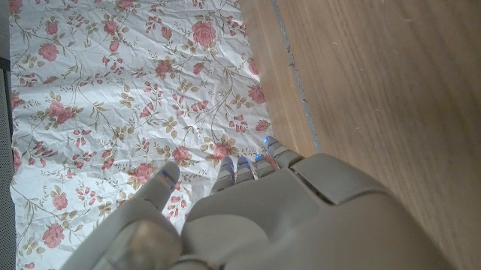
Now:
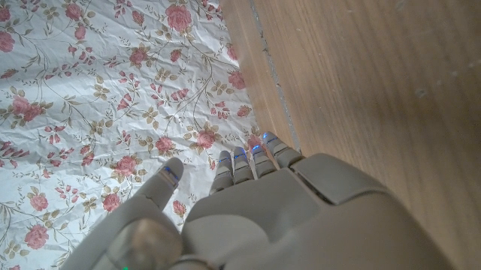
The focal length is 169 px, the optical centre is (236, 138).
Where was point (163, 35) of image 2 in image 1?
[188, 49]
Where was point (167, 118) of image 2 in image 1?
[186, 129]
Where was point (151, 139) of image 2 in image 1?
[168, 148]
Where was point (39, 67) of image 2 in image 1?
[76, 75]
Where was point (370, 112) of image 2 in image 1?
[431, 137]
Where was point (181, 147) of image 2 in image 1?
[197, 158]
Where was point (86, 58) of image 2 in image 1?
[117, 69]
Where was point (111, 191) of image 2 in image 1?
[126, 197]
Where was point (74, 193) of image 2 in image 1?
[92, 196]
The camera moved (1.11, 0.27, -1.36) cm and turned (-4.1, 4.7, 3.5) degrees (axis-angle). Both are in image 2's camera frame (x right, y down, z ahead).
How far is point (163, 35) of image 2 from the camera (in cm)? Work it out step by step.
In image 1: (188, 49)
Lens distortion: small, but non-square pixels can throw off triangulation
Estimated depth ≈ 54.8 cm
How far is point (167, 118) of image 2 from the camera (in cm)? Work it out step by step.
In image 1: (186, 129)
Lens distortion: small
With the camera's turn undone = (186, 129) rotated by (4.1, -4.7, -3.5) degrees = (169, 120)
Parallax in x = 169 - 167 = 2 px, too small to triangulate
Estimated depth ≈ 51.0 cm
